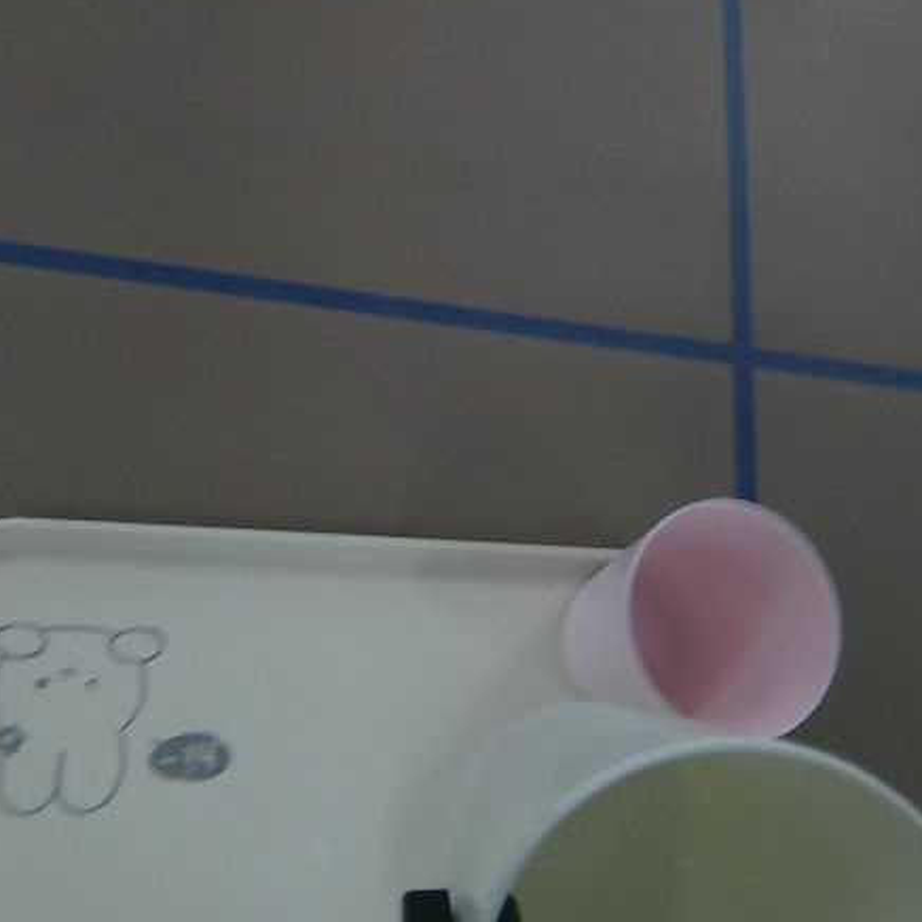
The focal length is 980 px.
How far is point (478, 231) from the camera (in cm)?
42.8
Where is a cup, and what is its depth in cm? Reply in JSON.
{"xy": [711, 620], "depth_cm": 38.1}
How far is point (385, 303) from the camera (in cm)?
41.2
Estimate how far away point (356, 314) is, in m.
0.408
